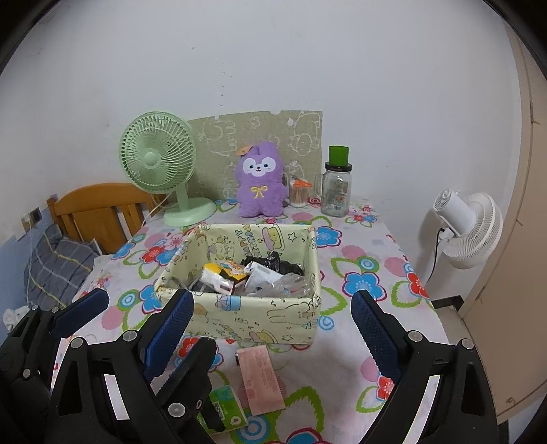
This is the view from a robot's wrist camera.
i need the depth for the spot at (x=413, y=266)
Roughly 79.9 cm.
how far away is the spot at (x=274, y=277) from the spot at (x=413, y=266)
Estimated: 83.1 cm.
Between the spot at (x=296, y=55) and the spot at (x=126, y=140), what's closest to the camera?
The spot at (x=126, y=140) is closer to the camera.
Find the distance between the spot at (x=346, y=336) and the camera.
Somewhere near 25.5 cm.
How far into the scene is the spot at (x=414, y=184), counting from the camera?
Its depth is about 61.4 cm.
Give me the range from the camera to the spot at (x=121, y=301).
31.4 cm.
Along the viewing direction, how far away is the spot at (x=274, y=277)?
28.0 cm.
